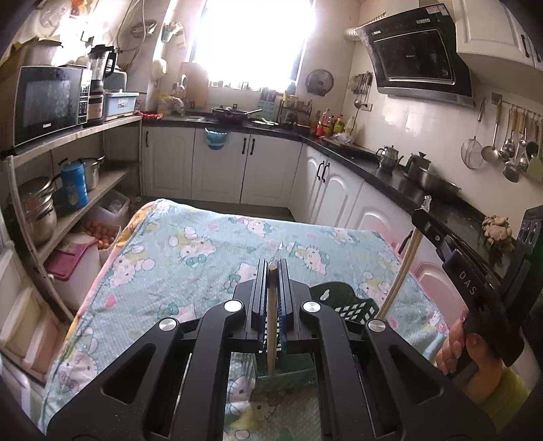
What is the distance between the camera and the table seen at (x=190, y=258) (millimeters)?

Around 419 mm.

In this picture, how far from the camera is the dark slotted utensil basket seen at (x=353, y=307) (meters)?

It's roughly 0.244 m from the lens.

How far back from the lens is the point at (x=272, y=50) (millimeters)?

Approximately 1647 mm.

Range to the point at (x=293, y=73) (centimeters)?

The point at (x=293, y=73) sits about 179.9 cm away.

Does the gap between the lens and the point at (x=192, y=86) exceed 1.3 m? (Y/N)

Y.

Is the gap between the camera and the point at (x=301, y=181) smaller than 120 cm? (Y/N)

N.

